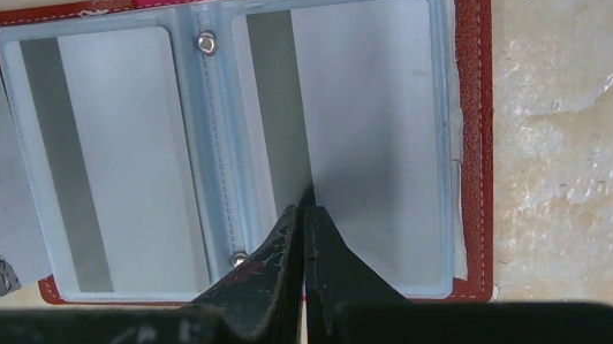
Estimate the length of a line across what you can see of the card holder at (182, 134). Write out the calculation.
Actual size ≈ 13.7 cm
Edge pixels: (32, 188), (461, 129)
Size in the image = √((461 - 32)² + (188 - 129)²) = 433 px
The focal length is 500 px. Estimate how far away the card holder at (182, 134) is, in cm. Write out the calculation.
Depth = focal length · actual size / size in the image = 500 · 13.7 / 433 = 15.8 cm
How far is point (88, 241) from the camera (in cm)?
16.5
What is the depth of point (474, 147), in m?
0.145
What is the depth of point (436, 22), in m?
0.132
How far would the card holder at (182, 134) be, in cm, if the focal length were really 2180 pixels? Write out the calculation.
Depth = focal length · actual size / size in the image = 2180 · 13.7 / 433 = 69.0 cm
